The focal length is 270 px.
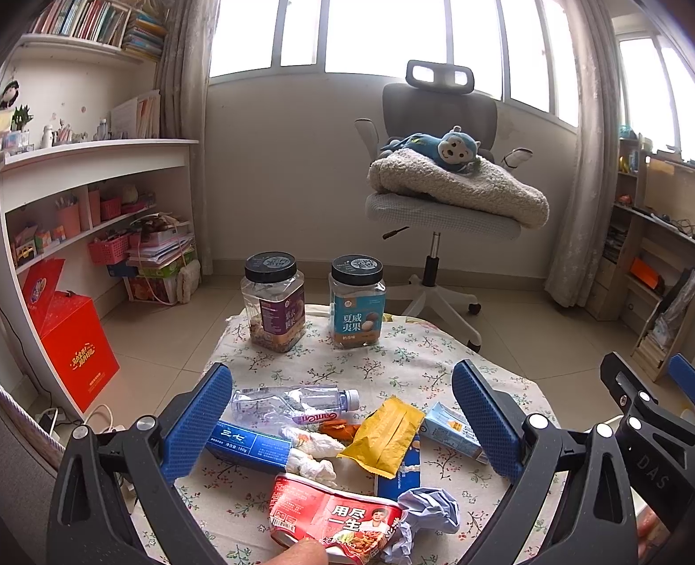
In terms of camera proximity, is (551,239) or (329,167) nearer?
(329,167)

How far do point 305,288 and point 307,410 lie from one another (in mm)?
1009

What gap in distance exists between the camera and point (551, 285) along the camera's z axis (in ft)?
4.164

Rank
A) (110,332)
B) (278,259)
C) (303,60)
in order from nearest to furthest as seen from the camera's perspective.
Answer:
(278,259) → (110,332) → (303,60)

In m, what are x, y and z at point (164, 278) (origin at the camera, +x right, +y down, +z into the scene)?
(-0.825, -0.025, 1.032)

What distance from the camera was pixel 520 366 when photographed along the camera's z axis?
0.834 metres

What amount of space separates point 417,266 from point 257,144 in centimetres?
103.2

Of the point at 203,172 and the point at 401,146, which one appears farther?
the point at 203,172

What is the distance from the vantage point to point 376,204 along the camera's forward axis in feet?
2.391

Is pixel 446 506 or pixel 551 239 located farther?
pixel 551 239

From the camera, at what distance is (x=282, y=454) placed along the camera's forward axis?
0.251 meters

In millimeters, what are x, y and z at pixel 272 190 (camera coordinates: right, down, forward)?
(-366, -450, 1249)

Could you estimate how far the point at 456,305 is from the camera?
1202 millimetres

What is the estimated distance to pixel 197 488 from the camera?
226 millimetres

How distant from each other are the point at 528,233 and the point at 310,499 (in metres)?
1.641

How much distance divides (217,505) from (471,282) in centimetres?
152.6

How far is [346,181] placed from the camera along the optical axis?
4.084 feet

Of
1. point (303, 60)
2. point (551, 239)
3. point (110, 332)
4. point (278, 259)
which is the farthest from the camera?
point (551, 239)

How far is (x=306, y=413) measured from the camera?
330 millimetres

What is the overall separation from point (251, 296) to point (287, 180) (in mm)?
942

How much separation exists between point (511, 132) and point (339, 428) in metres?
1.541

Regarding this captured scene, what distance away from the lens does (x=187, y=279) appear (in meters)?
1.105

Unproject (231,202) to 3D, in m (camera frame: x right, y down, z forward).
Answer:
(-0.587, -0.408, 1.259)
